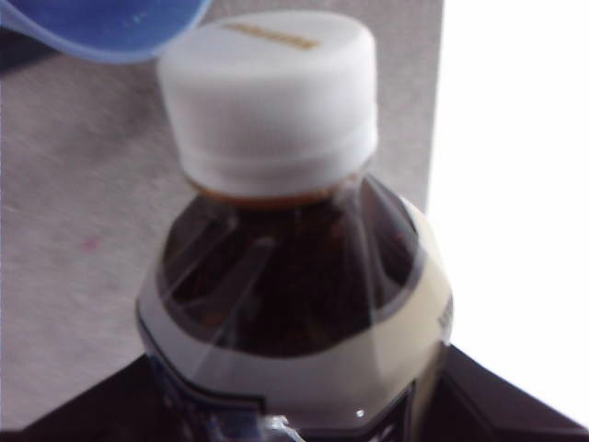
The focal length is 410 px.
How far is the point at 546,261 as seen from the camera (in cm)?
68.9

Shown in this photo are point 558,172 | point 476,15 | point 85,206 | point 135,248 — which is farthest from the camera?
point 558,172

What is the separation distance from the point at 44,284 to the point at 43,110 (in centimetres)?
10.0

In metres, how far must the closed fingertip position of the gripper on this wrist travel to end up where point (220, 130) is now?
0.078

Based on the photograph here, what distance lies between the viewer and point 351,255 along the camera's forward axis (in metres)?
0.153

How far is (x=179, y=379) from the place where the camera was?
0.086 meters

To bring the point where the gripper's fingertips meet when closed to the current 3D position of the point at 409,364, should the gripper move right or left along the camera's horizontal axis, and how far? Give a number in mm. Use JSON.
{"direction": "right", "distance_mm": 22}

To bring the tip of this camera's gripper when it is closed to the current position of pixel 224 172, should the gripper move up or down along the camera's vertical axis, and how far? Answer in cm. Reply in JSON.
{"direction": "up", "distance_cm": 4.8}

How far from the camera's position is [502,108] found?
1.915 ft

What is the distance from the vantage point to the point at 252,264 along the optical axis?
0.338 feet

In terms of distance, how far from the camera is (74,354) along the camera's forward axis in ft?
0.903

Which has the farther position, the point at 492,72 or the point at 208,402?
the point at 492,72

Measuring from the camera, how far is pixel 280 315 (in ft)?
0.234

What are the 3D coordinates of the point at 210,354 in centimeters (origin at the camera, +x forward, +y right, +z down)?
(8.7, -1.9, 2.8)

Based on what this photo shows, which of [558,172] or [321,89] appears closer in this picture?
[321,89]

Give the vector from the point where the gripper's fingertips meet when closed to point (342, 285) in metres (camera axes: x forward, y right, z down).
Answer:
(0.049, 0.016, -0.002)

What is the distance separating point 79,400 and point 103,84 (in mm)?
204

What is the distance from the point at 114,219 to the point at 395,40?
1.276 feet

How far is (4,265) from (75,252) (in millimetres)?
38

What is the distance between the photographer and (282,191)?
0.565ft

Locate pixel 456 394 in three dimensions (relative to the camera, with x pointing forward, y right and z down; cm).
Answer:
(7.7, 2.8, 3.2)

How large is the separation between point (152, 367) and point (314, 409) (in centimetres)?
4.1

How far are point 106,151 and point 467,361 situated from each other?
0.230m

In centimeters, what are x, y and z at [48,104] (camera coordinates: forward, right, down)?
(21.3, -13.0, -5.9)

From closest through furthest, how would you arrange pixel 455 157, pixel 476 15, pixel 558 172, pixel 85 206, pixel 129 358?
pixel 85 206 < pixel 129 358 < pixel 476 15 < pixel 558 172 < pixel 455 157

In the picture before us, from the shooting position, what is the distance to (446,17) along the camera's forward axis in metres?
0.556

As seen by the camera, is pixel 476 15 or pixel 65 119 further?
pixel 476 15
